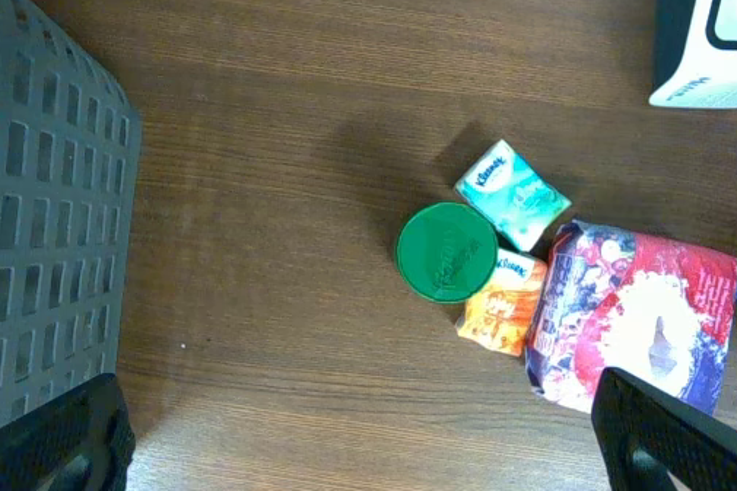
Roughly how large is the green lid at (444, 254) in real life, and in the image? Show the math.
Physical span ~ 6.5 cm
Opposite edges: (412, 287), (482, 217)
Apparent span = sqrt((482 - 412)**2 + (287 - 217)**2) = 99 px
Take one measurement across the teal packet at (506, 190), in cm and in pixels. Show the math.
Physical span ~ 7.2 cm
Opposite edges: (477, 163), (546, 228)
Apparent span = sqrt((546 - 477)**2 + (228 - 163)**2) = 95 px
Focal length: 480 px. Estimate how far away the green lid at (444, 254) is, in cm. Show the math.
Distance = focal length * physical span / apparent span = 480 * 6.5 / 99 = 31.5 cm
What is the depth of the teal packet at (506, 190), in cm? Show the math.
Distance = focal length * physical span / apparent span = 480 * 7.2 / 95 = 36.4 cm
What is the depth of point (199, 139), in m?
0.400
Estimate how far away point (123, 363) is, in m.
0.398
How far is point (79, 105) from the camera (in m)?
0.300
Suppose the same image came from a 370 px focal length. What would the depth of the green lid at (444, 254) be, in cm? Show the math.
Distance = focal length * physical span / apparent span = 370 * 6.5 / 99 = 24.3 cm
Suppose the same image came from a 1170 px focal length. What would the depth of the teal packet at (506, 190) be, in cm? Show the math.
Distance = focal length * physical span / apparent span = 1170 * 7.2 / 95 = 88.7 cm
